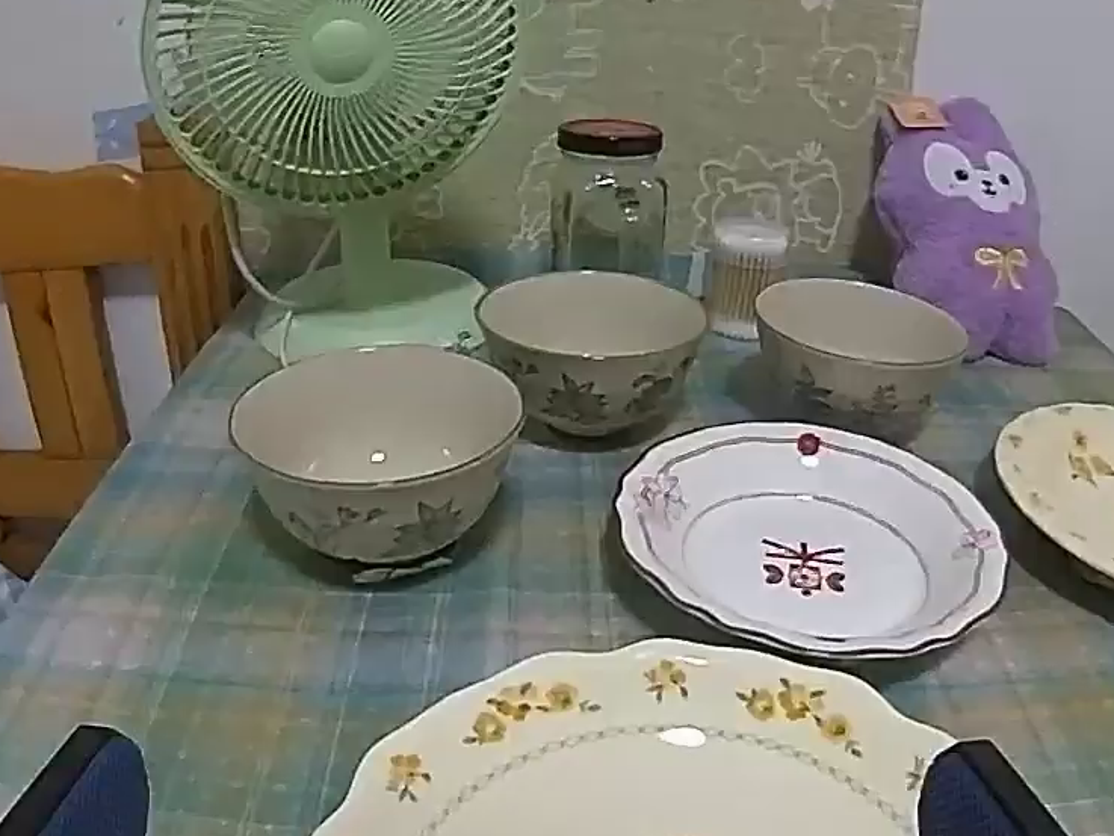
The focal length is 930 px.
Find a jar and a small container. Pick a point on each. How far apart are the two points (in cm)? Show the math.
Jar: at (606, 200), depth ~ 59.0 cm
Small container: at (748, 247), depth ~ 61.4 cm
Difference in the image plane ~ 10.3 cm
Depth difference = 61.4 - 59.0 = 2.4 cm
Straight-line distance = sqrt(difference in the image plane**2 + depth difference**2) = sqrt(10.3**2 + 2.4**2) = 10.6 cm
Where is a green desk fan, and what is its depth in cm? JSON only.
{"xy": [330, 29], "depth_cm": 43.8}
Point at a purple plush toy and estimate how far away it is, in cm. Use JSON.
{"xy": [959, 200], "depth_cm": 61.3}
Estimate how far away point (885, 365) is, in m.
0.448
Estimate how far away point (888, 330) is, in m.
0.536
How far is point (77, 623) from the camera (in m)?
0.369
